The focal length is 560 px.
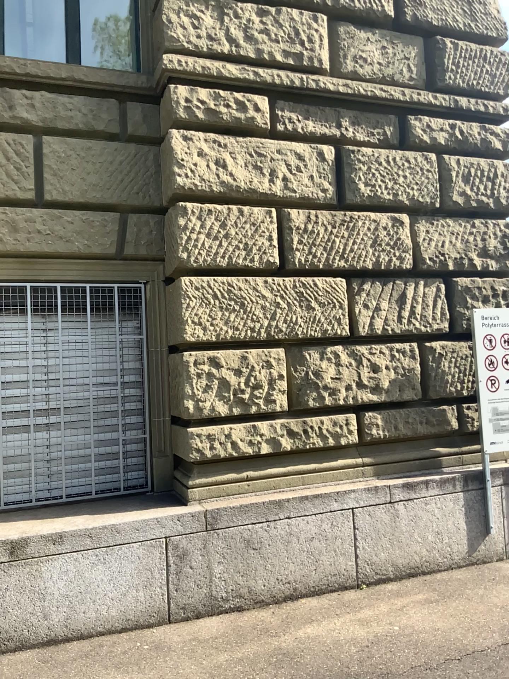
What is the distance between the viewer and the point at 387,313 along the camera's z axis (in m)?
4.31

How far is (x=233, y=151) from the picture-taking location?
4016mm

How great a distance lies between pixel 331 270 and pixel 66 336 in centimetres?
198

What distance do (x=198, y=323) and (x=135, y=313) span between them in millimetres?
698

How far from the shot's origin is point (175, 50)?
3.91 meters

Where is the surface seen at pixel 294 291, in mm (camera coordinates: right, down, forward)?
(292, -288, 4039)

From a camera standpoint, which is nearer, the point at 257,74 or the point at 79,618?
the point at 79,618

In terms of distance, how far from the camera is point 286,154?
13.7ft

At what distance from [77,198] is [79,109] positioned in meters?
0.65

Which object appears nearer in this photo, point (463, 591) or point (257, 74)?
point (463, 591)

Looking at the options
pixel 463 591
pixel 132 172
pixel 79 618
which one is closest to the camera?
pixel 79 618

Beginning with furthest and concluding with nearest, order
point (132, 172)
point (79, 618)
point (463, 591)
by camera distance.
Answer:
point (132, 172) → point (463, 591) → point (79, 618)

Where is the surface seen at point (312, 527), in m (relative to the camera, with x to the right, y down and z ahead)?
(0.40, 1.31, 3.79)

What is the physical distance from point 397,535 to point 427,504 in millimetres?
332

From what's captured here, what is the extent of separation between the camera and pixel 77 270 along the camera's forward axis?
13.0 feet

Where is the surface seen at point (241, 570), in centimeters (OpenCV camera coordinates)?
(-8, 152, 360)

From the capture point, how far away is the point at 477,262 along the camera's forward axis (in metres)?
4.62

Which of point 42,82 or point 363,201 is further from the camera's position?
point 363,201

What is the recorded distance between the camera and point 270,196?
406cm

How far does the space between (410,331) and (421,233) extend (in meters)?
0.80

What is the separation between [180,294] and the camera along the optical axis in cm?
376

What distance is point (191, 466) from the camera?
3.77 m

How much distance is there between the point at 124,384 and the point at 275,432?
1.19 m
